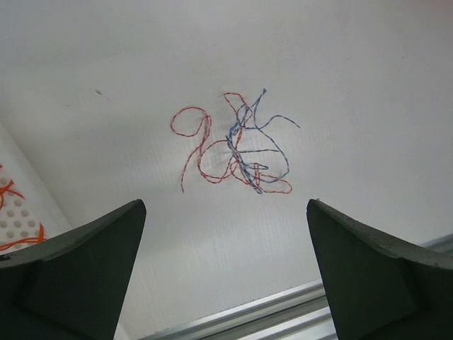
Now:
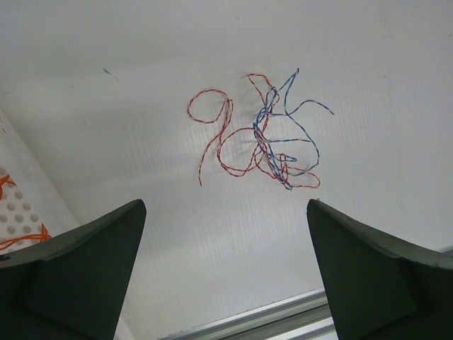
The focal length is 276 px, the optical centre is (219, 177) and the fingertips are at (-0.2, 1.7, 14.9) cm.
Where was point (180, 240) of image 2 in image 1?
[166, 242]
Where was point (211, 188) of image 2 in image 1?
[193, 195]
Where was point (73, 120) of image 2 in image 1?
[68, 135]
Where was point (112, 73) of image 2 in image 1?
[103, 94]
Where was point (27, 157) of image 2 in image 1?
[27, 169]
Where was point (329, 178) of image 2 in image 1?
[300, 185]
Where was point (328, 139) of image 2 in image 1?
[296, 150]
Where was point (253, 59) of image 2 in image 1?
[229, 79]
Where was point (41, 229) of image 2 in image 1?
[39, 232]
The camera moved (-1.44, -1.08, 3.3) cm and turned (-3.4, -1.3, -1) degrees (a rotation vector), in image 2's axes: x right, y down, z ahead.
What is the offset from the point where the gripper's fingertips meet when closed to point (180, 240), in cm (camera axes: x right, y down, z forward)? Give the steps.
In image 1: (166, 242)
Lens distortion: small
With the camera's turn undone = (166, 242) rotated by (3.4, 1.3, 1) degrees = (172, 224)
Parallax in y = 224 - 240 = -16 px
Pixels from centre = 224 - 177 = 47 px
Depth = (focal length * move down - pixels from centre * move ahead) / parallax = (276 * (-1.08) - 47 * 3.3) / (-16) = (-298.08 - 155.1) / (-16) = -453.18 / (-16) = 28.3 cm
Right of the camera = (x - centre x) * depth / focal length = (180 - 219) * 28.3 / 276 = -4.0 cm
Down from the camera = (y - centre y) * depth / focal length = (240 - 177) * 28.3 / 276 = 6.5 cm
From the fingertips = (right, down, depth) - fingertips = (-4.0, 6.5, 28.3) - (-0.2, 1.7, 14.9) = (-3.8, 4.8, 13.4) cm
Between the fingers? no
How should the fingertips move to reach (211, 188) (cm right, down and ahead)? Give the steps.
In image 1: (193, 195)
Lens distortion: small
With the camera's turn undone = (193, 195) rotated by (3.4, 1.3, 1) degrees = (199, 178)
Parallax in x = 199 - 211 = -12 px
Pixels from centre = 199 - 219 = -20 px
Depth = (focal length * move right - pixels from centre * move ahead) / parallax = (276 * (-1.44) - (-20) * 3.3) / (-12) = (-397.44 - (-66)) / (-12) = -331.44 / (-12) = 27.6 cm
Right of the camera = (x - centre x) * depth / focal length = (211 - 219) * 27.6 / 276 = -0.8 cm
Down from the camera = (y - centre y) * depth / focal length = (188 - 177) * 27.6 / 276 = 1.1 cm
From the fingertips = (right, down, depth) - fingertips = (-0.8, 1.1, 27.6) - (-0.2, 1.7, 14.9) = (-0.6, -0.6, 12.7) cm
Between the fingers? no
